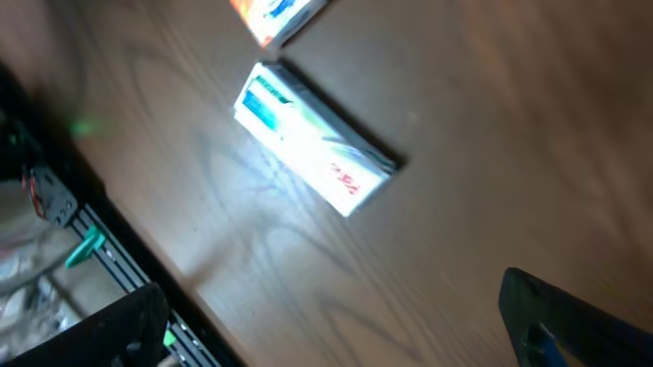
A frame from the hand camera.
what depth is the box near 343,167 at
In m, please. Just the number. 0.24
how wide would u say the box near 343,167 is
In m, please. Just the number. 0.05
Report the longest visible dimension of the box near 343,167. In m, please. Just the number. 0.13
